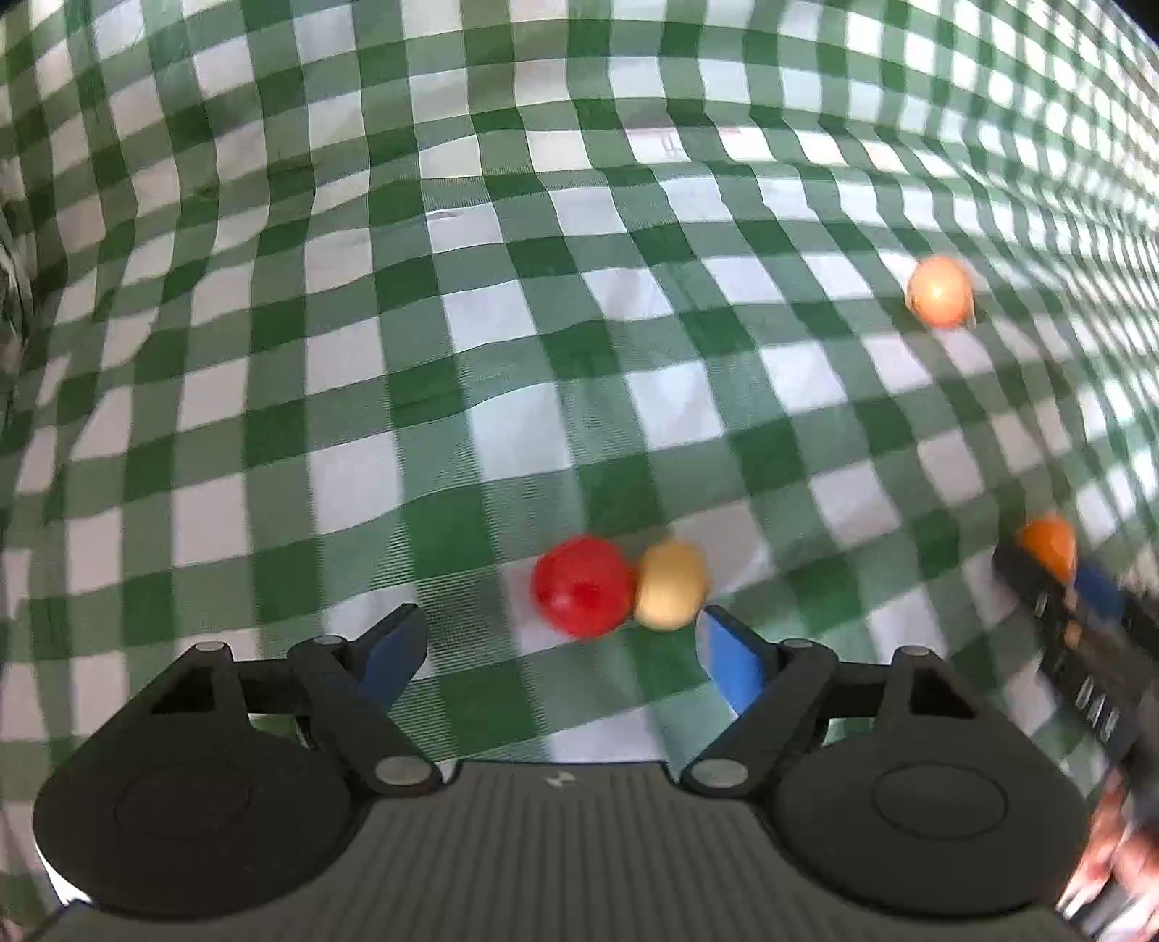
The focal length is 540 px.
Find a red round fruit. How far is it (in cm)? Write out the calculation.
Pixel: (581, 583)
Edge pixels: (554, 547), (614, 627)
Apparent size = √((614 - 554)² + (627 - 547)²) = 100 px
Physical size ≈ 2.9 cm
Depth = focal length × physical size / apparent size = 540 × 2.9 / 100 = 15.7 cm
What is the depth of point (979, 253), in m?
0.259
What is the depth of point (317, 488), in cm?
16.9
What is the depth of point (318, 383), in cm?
18.6
